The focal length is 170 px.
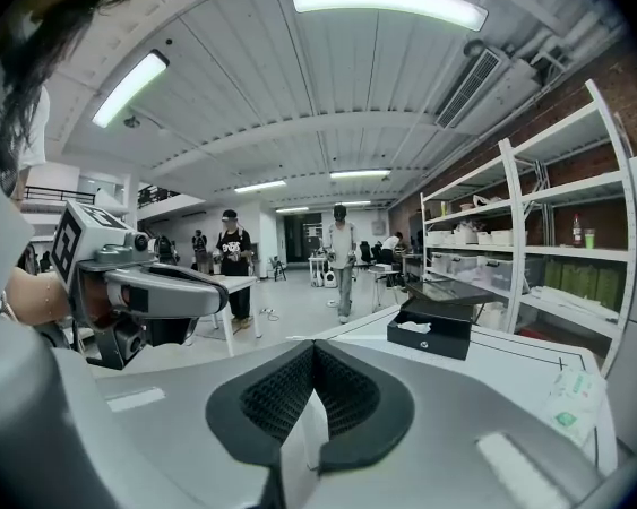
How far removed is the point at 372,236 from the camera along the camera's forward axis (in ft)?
17.612

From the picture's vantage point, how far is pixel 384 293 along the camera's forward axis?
350.9cm

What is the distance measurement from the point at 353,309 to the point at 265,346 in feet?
5.166

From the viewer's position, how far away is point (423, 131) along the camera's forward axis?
7.309 ft

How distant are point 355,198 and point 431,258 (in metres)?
3.070

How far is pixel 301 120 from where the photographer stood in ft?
6.619

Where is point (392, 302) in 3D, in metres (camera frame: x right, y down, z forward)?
(1.342, 0.879, 2.934)

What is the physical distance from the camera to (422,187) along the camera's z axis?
3970 mm

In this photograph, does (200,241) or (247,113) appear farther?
(200,241)

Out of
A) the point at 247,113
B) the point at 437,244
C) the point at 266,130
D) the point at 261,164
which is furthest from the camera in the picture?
the point at 261,164

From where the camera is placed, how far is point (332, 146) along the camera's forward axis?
9.287 feet

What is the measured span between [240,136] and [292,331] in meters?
2.934

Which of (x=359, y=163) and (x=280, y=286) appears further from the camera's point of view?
(x=280, y=286)

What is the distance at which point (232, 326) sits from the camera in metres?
2.144

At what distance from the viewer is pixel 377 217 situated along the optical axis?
5.325 meters

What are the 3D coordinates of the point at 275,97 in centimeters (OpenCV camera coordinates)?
(-51.1, -189.2, 159.4)

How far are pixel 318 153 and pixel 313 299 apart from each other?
2916 mm

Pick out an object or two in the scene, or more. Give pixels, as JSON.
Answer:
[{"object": "box", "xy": [431, 331]}]
